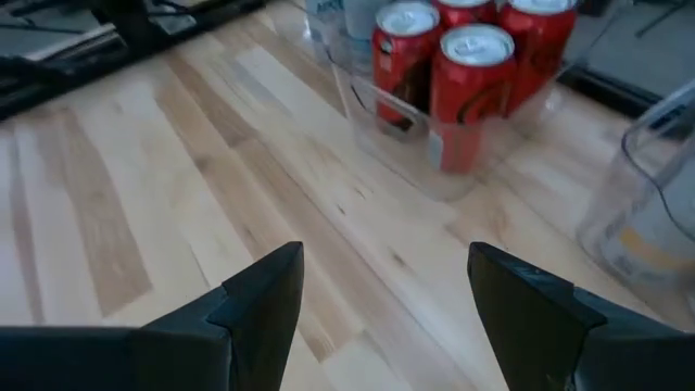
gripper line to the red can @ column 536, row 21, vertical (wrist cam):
Up: 91 millimeters
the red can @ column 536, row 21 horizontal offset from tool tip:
Right: 141 millimeters
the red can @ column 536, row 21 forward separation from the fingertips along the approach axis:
229 millimeters
